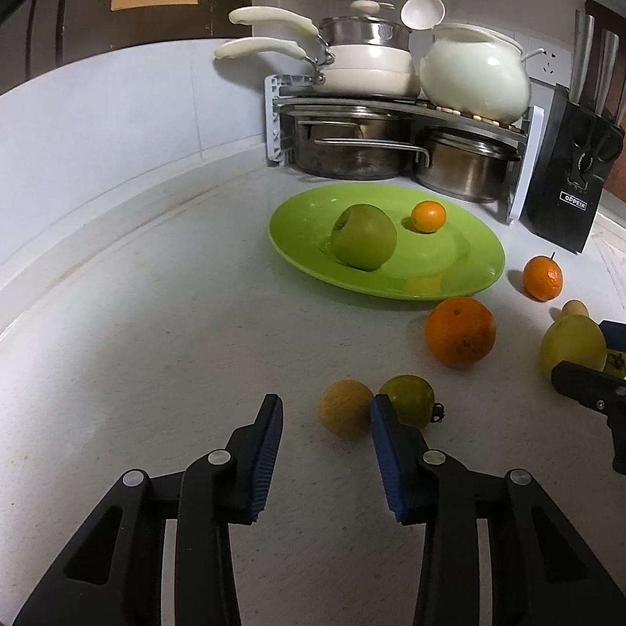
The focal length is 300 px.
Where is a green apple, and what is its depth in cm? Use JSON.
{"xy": [362, 240], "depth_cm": 19.9}
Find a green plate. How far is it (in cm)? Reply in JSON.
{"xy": [459, 259], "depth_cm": 23.9}
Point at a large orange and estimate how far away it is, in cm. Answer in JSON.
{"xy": [462, 327], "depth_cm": 14.6}
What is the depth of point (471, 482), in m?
0.06
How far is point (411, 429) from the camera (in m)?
0.09
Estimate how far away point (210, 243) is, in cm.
26.9
